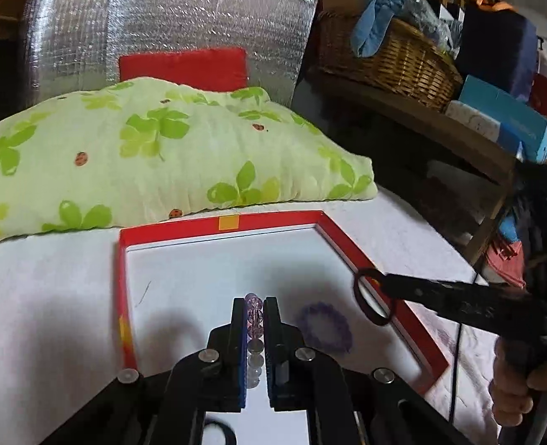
Between the point at (338,54) and the point at (264,124), the greater distance from the camera belongs to the point at (338,54).
In this image, the depth of the point at (168,256) is roughly 25.6cm.
Measured point to point, the point at (264,124) and the point at (338,54) are 45.5cm apart.
Out of the point at (133,222) and the point at (359,78), closest to the camera is the point at (133,222).
Comparing how far the point at (151,141) and the point at (134,103) are from the camera, the nearer is the point at (151,141).
The segment joining the point at (151,141) and the point at (133,222) has a length of 10.8cm.
